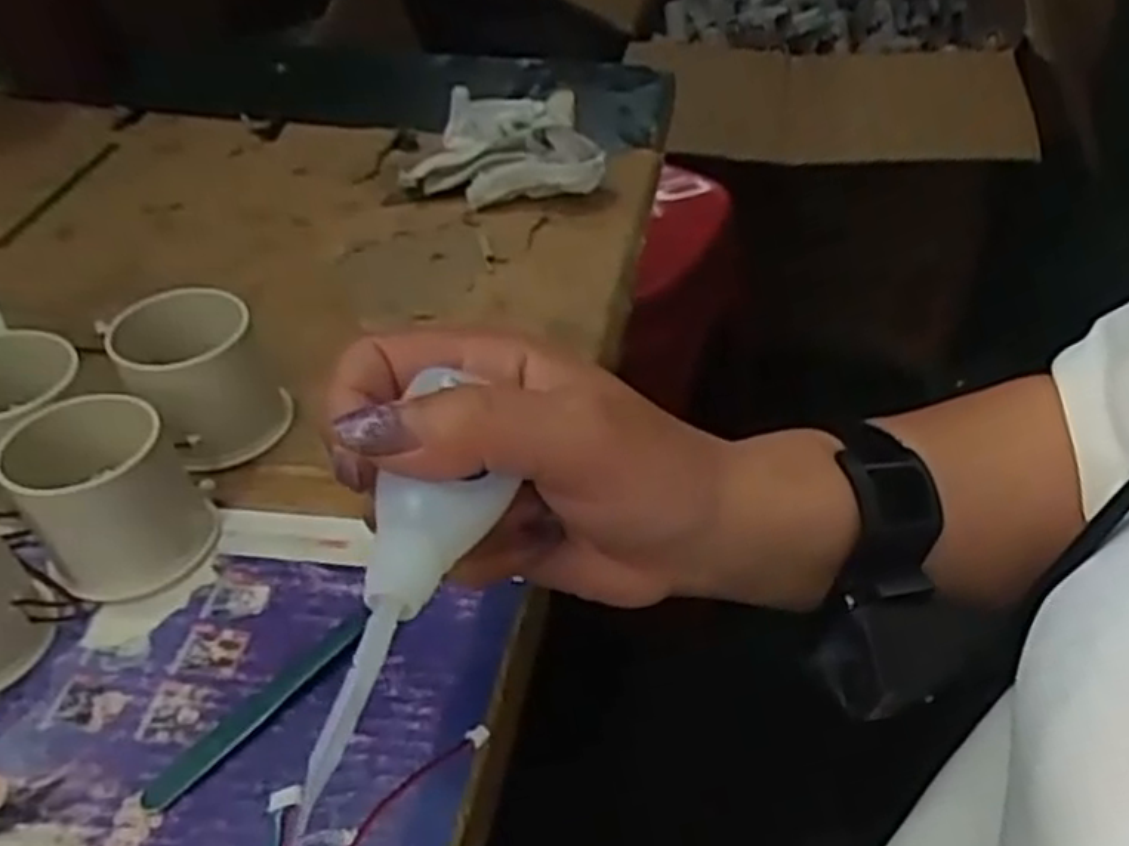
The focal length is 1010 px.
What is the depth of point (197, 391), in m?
0.377
